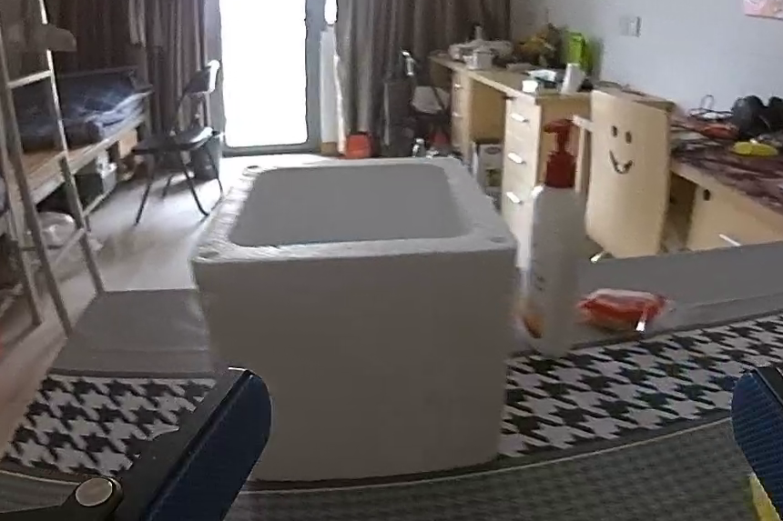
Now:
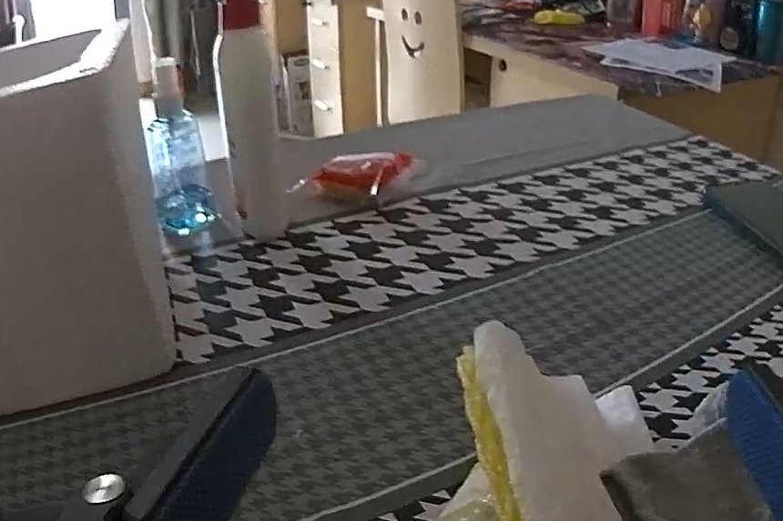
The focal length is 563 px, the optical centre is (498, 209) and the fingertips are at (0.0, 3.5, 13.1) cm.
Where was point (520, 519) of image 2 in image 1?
out of view
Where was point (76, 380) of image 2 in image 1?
[412, 461]
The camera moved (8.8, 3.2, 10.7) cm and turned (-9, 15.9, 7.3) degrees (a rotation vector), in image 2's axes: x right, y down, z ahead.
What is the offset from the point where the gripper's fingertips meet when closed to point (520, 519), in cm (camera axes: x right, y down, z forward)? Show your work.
Match in image 1: out of view, so can't triangulate
Depth by eye: about 14.5 cm
Right of the camera: about 0.6 cm
Down from the camera: about 9.0 cm
Offset = (right, down, depth) - fingertips = (0.6, 9.0, 14.5) - (0.0, 3.5, 13.1) = (0.6, 5.5, 1.4) cm
Between the fingers? no
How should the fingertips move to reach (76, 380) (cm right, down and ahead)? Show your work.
Match in image 1: (412, 461)
Lens distortion: too large to triangulate
Depth by eye: about 21.6 cm
Right of the camera: about -21.5 cm
Down from the camera: about 8.7 cm
Offset = (right, down, depth) - fingertips = (-21.5, 8.7, 21.6) - (0.0, 3.5, 13.1) = (-21.5, 5.2, 8.5) cm
Between the fingers? no
